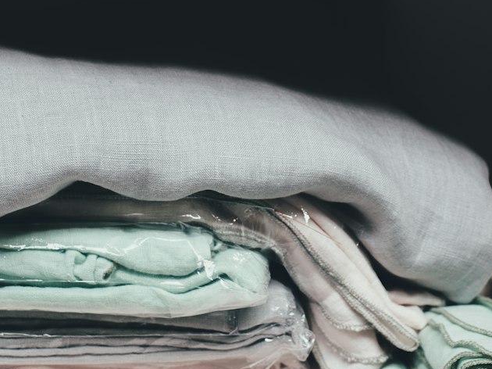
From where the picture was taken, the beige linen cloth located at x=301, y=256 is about 93.8 cm away.
